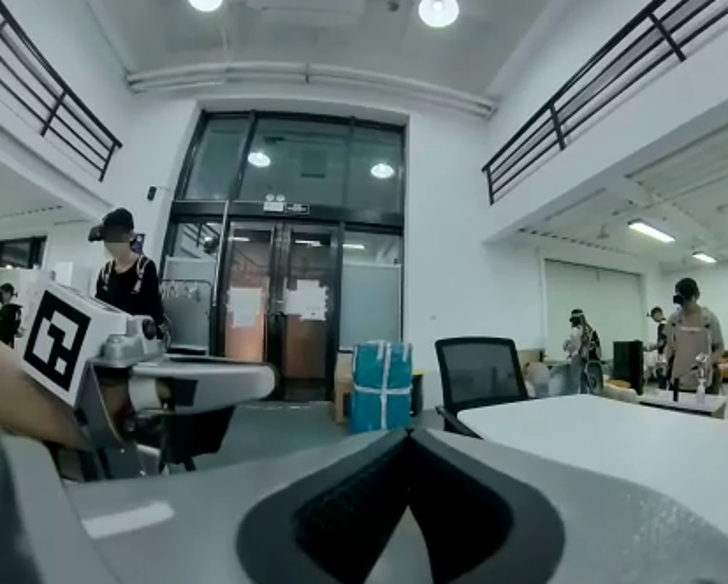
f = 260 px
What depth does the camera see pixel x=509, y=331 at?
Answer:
I'd say 347.9 cm.
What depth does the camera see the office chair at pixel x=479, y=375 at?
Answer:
I'd say 123.6 cm.
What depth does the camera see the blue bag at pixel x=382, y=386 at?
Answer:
I'd say 237.3 cm.
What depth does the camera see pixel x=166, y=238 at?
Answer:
I'd say 360.3 cm.
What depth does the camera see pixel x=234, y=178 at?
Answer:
I'd say 379.4 cm.
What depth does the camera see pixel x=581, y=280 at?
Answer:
I'd say 383.4 cm.
